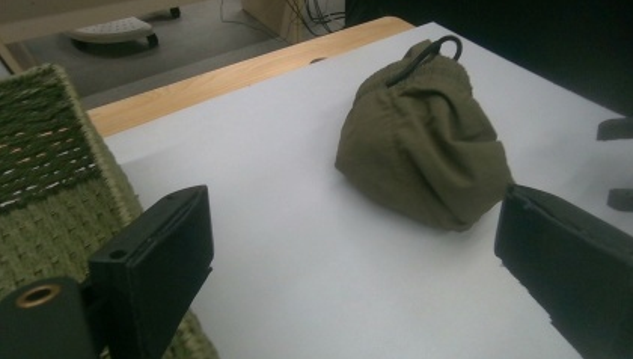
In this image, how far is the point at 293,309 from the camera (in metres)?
0.261

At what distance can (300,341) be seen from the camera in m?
0.246

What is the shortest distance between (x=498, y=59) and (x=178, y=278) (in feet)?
2.051

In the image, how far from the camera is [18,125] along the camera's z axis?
0.272 meters

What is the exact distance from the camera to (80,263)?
27.5cm

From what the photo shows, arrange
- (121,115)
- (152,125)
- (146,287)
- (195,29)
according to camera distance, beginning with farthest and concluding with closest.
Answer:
(195,29)
(121,115)
(152,125)
(146,287)

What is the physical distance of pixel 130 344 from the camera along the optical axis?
6.0 centimetres

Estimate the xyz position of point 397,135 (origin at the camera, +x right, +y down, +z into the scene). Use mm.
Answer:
(69, -38, 278)

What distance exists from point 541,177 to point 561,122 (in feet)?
0.417

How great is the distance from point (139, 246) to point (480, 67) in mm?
588

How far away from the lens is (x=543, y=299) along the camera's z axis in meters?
0.076

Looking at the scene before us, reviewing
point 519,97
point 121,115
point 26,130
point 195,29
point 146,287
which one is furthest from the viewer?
point 195,29

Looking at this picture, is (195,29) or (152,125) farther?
(195,29)

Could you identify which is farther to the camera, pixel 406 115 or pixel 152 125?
pixel 152 125

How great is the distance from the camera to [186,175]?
0.348m

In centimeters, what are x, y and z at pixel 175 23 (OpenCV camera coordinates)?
(-81.7, -90.6, 187.8)

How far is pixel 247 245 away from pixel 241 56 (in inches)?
61.47

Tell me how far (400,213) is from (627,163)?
304 mm

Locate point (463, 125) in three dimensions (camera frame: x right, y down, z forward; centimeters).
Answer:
(12.5, -4.5, 27.6)

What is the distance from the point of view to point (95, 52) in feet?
5.356

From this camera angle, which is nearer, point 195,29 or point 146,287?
point 146,287

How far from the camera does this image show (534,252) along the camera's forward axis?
0.078 metres

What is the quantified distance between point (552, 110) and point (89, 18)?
1.435m
